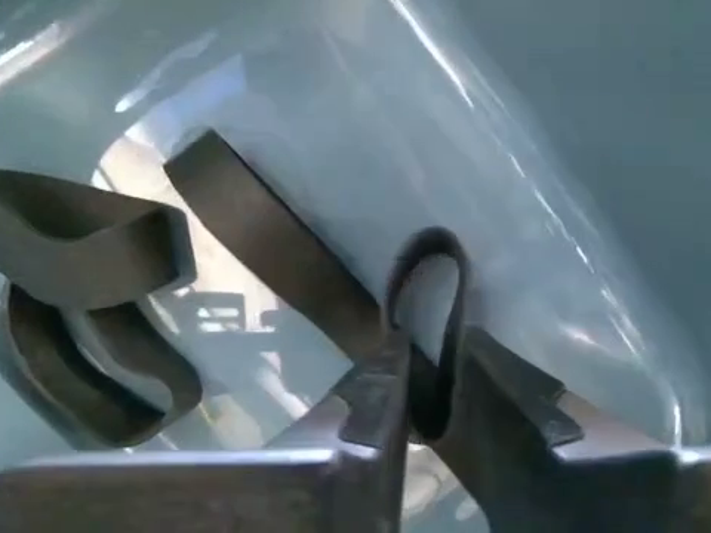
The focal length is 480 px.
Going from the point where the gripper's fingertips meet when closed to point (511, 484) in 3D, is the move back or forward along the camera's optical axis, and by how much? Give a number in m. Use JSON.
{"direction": "back", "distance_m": 0.038}

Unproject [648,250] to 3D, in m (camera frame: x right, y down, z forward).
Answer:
(0.084, -0.005, 0.132)

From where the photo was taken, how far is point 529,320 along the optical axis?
14.3 cm

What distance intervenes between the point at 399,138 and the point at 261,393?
0.084 m

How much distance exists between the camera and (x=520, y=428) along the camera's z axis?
0.066 m

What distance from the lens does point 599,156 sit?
0.411 ft

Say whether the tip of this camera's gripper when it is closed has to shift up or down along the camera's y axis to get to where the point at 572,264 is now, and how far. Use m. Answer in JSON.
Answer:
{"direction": "up", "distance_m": 0.020}

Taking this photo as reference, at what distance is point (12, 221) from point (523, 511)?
5.15 inches

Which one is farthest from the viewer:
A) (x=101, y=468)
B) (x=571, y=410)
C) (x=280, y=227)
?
(x=280, y=227)

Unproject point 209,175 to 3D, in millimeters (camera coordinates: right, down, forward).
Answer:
(-37, -23, 126)

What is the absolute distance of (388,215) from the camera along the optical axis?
0.141 m

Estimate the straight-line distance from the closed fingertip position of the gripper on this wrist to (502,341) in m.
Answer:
0.044

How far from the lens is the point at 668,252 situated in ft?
0.412

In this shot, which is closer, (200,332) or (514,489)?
(514,489)

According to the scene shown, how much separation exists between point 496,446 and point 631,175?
0.279 ft

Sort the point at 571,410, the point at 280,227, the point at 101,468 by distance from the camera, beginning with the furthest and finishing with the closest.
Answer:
the point at 280,227 > the point at 571,410 > the point at 101,468

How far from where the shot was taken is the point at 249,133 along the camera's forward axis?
13.8 centimetres

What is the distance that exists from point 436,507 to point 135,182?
0.129 m

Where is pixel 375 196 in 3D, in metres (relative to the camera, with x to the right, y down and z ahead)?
(0.006, -0.021, 0.141)

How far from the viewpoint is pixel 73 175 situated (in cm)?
13.7

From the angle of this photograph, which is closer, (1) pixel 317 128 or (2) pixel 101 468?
(2) pixel 101 468

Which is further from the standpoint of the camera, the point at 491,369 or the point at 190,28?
the point at 190,28

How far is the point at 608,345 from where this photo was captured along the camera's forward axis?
0.474ft

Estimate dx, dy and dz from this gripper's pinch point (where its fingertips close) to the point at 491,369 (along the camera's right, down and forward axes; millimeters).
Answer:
(4, -1, -28)

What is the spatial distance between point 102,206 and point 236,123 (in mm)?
42

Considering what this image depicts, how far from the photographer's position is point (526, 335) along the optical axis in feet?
0.471

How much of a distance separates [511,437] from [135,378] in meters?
0.109
